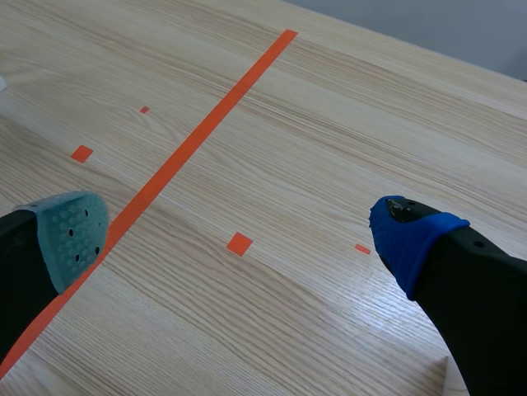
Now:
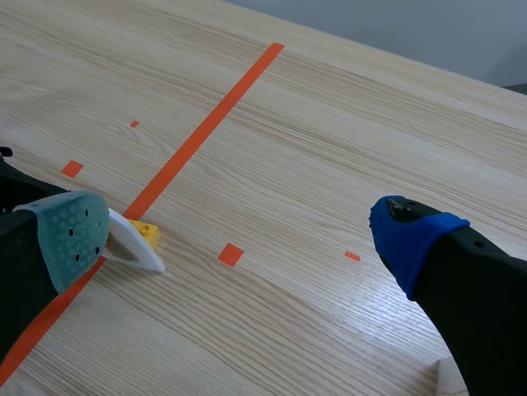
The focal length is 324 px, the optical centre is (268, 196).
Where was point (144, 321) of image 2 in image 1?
[152, 307]
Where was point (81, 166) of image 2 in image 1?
[91, 151]
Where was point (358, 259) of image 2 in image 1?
[368, 252]
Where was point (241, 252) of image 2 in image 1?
[250, 241]
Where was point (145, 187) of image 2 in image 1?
[154, 174]
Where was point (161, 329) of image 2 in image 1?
[169, 316]
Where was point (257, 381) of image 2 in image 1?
[263, 371]
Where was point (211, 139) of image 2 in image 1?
[221, 127]
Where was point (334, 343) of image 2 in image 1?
[342, 336]
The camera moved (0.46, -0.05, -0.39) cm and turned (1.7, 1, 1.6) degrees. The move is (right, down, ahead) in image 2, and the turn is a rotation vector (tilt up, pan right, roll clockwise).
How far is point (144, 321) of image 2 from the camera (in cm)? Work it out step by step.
Same point in image 1: (152, 307)
Lens distortion: small
With the camera's turn undone = (152, 307) rotated by (-1.7, -1, -1.6) degrees = (148, 322)
Shift in x = 148 − 144 = 4 px, too small to triangulate
Depth ≈ 28.4 cm
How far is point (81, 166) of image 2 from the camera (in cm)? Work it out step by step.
Same point in image 1: (91, 151)
Lens distortion: small
With the camera's turn undone = (91, 151) rotated by (-1.7, -1, -1.6) degrees = (83, 165)
Shift in x = 83 − 81 = 2 px, too small to triangulate
Depth ≈ 36.9 cm
